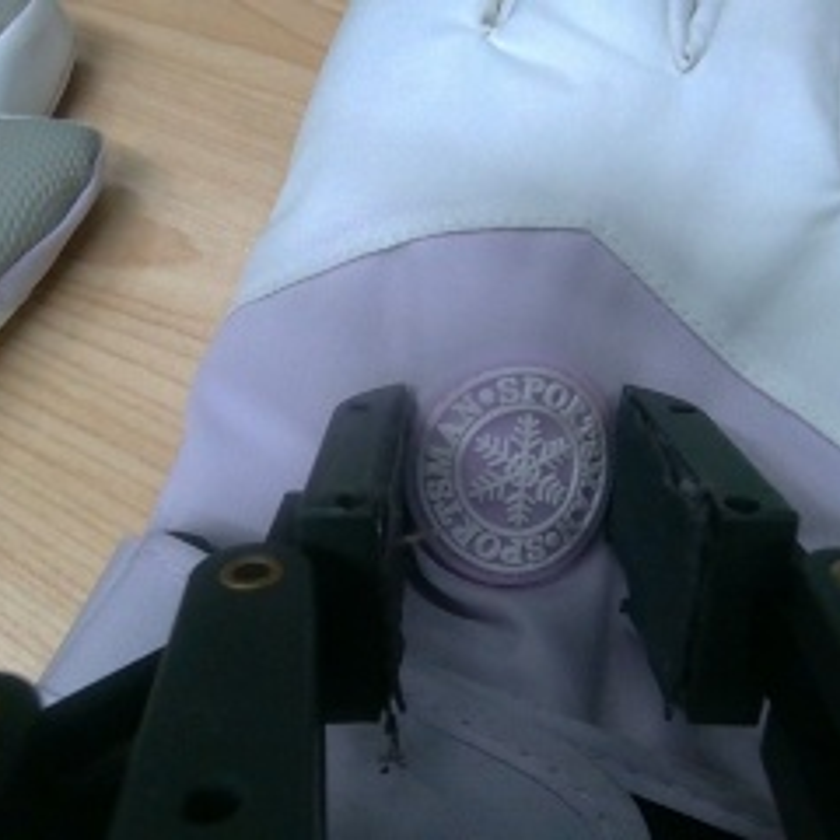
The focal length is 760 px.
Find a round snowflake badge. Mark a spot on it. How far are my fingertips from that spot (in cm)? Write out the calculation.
Where the fingertips would meet: at (496, 463), depth ≈ 11.2 cm
Round snowflake badge: at (512, 474), depth ≈ 9.1 cm
Forward = object depth − fingertip depth = 9.1 − 11.2 = -2.1 cm
Right of the fingertips ≈ 0.0 cm
Down from the fingertips ≈ 0.0 cm
Total distance = √(forward² + right² + down²) = √((-2.1)² + 0.0² + 0.0²) = 2.1 cm
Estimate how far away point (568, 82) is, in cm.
11.2
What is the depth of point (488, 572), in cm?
9.0
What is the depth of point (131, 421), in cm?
13.8
